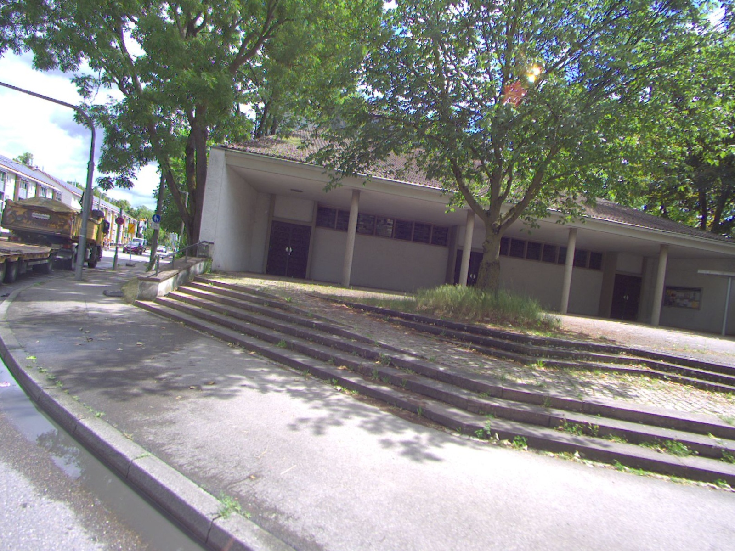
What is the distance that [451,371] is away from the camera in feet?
18.5

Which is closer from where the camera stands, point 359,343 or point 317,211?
point 359,343

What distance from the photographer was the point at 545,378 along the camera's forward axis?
5.93m

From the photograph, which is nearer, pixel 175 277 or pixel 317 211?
pixel 175 277

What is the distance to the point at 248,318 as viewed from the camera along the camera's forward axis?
352 inches

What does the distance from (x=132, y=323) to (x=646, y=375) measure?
8935mm

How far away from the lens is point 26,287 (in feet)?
41.2

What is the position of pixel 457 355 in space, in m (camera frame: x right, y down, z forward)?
(1.39, 1.18, 6.87)

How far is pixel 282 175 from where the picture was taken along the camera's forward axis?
53.4ft

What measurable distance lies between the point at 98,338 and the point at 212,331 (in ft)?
5.89

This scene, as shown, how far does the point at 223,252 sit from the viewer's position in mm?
16650

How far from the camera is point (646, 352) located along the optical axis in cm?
774

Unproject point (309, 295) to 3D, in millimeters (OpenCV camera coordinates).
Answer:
(-1504, 495, 11987)

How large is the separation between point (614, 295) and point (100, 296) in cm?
2388

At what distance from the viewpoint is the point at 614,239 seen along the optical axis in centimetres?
2016

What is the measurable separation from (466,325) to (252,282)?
7.90 m

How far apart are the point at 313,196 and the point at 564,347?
47.1ft

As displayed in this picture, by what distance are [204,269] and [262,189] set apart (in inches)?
249

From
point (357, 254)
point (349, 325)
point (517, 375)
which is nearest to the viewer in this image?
point (517, 375)

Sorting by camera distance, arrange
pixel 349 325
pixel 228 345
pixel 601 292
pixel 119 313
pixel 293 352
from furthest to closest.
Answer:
pixel 601 292 → pixel 119 313 → pixel 349 325 → pixel 228 345 → pixel 293 352

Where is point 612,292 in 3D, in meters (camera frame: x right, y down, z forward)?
(13.38, 0.89, 24.23)

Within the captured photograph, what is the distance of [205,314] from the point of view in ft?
31.0

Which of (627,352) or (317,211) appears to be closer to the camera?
(627,352)
